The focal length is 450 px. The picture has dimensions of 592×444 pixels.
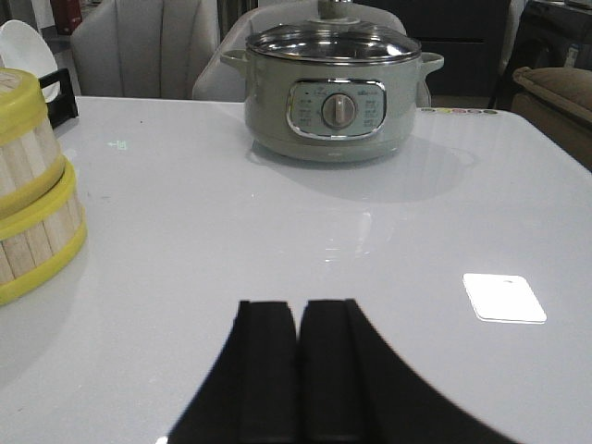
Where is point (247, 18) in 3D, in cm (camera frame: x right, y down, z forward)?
(-9.7, -40.9, 97.5)

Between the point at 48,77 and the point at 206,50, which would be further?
the point at 206,50

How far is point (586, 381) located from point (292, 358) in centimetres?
30.5

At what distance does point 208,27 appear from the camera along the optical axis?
133.7 centimetres

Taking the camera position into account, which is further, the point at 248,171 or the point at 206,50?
the point at 206,50

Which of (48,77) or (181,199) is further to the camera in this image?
(48,77)

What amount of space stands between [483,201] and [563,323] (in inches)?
8.02

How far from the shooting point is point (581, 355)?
332 millimetres

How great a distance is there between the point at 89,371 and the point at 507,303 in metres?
0.323

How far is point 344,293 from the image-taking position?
38.2 cm

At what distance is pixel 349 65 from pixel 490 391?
14.64 inches

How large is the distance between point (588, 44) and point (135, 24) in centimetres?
151.8

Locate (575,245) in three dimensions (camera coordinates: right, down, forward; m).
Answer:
(0.282, 0.034, 0.459)

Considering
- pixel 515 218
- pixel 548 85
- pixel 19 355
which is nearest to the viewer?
pixel 19 355

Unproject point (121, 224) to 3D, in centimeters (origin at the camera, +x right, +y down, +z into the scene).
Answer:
(-17.8, 1.4, 47.5)

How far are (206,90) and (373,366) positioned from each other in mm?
892

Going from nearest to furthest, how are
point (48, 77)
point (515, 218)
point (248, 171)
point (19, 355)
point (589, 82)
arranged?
point (19, 355)
point (515, 218)
point (248, 171)
point (48, 77)
point (589, 82)

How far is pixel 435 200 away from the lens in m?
0.536

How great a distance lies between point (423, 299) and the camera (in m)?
0.379

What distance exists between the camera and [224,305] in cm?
36.8

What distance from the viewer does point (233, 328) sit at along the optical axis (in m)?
0.105

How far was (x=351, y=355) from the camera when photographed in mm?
98

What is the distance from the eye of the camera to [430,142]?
70.1cm
